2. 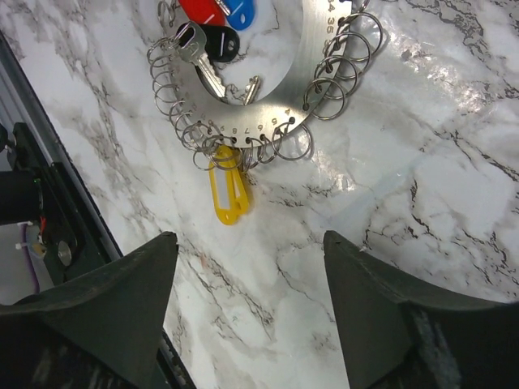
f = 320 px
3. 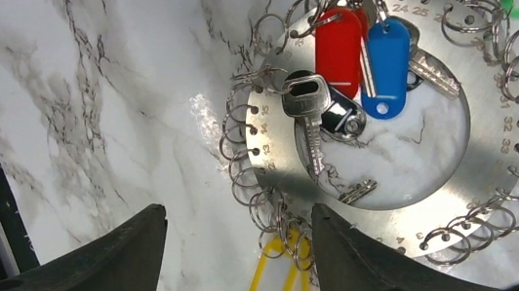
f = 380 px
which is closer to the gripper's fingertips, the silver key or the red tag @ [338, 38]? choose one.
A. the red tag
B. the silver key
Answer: B
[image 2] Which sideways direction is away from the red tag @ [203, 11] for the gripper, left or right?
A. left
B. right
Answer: B
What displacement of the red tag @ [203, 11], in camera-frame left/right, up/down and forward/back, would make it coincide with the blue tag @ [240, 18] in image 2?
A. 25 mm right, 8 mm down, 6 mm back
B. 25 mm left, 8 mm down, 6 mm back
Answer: A
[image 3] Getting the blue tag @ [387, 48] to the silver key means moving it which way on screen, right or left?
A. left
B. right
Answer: A
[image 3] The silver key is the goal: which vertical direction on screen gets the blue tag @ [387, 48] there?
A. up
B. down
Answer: B
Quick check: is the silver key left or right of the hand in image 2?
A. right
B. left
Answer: B
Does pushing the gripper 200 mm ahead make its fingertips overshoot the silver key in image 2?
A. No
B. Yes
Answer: B
